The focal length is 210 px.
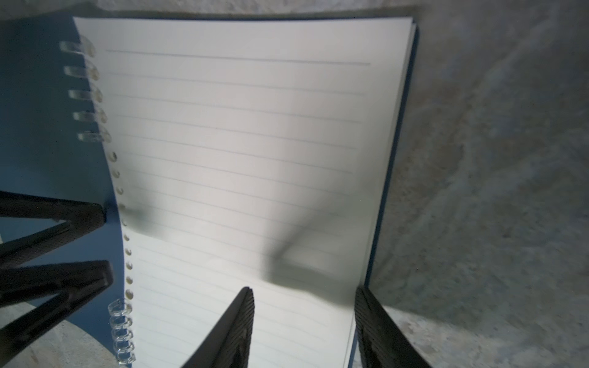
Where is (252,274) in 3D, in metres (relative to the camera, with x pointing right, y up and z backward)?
(-0.026, -0.048, -0.116)

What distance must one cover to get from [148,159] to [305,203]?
0.087 m

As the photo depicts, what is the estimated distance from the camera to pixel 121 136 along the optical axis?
110mm

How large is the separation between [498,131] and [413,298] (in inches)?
2.96

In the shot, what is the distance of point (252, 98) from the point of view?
89mm

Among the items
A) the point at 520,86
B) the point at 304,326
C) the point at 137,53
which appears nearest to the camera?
the point at 520,86

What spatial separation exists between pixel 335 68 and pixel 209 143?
64 mm

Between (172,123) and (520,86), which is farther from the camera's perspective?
(172,123)

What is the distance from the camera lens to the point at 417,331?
0.102m

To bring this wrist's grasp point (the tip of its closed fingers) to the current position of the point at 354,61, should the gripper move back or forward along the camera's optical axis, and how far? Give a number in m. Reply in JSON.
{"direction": "back", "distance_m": 0.017}

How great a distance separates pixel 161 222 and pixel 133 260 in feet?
0.131

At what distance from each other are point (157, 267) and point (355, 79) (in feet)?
0.489

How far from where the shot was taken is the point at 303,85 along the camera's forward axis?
0.274ft

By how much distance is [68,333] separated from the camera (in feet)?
0.600

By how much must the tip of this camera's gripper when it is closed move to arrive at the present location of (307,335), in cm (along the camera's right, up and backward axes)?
(0.5, -3.1, -2.3)

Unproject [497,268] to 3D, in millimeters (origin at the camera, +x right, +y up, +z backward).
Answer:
(83, -34, -86)

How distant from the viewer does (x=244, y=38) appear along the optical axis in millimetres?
84

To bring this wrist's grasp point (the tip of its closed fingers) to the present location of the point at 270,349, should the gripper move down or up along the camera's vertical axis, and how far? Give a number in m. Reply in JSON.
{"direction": "down", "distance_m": 0.046}

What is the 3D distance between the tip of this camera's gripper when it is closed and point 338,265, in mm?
24

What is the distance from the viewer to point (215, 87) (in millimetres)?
92

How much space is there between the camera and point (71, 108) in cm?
11.4

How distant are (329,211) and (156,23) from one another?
0.111 meters

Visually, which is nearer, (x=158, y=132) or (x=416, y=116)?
(x=416, y=116)

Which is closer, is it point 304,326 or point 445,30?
point 445,30

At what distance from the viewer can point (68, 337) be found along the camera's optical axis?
0.185 meters

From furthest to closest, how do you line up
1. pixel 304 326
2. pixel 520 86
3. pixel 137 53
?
pixel 304 326 → pixel 137 53 → pixel 520 86

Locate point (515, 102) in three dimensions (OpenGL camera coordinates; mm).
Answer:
(77, 26, -73)
